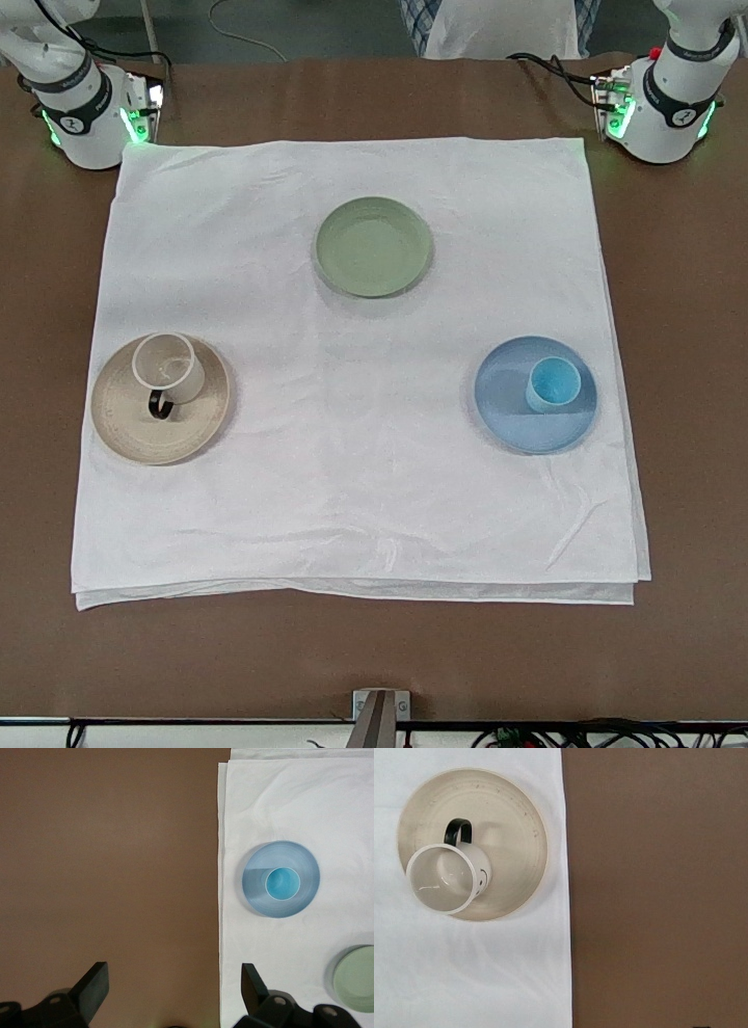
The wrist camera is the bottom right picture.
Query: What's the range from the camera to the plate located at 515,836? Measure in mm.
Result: 597 millimeters
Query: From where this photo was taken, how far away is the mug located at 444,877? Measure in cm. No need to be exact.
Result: 62 centimeters
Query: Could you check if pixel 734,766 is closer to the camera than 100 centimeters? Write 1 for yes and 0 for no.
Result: 1
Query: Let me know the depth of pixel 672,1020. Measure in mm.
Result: 625 millimeters
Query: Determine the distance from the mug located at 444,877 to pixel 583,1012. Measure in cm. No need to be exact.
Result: 31 centimeters
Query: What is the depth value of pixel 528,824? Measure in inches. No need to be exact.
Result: 23 inches
